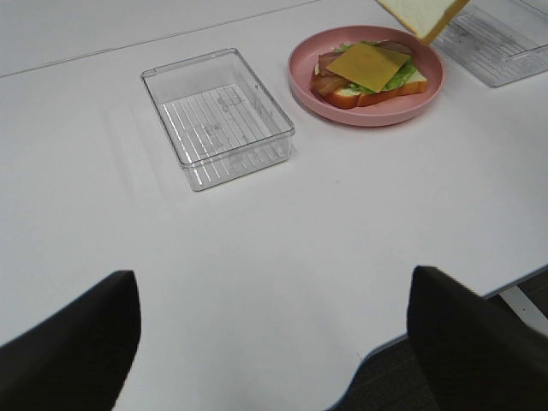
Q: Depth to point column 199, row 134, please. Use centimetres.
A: 53.9
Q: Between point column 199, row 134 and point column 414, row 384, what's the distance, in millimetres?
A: 873
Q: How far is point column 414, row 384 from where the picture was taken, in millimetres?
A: 1050
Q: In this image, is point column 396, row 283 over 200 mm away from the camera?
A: yes
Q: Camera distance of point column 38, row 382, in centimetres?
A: 7.1
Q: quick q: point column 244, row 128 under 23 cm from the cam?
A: no
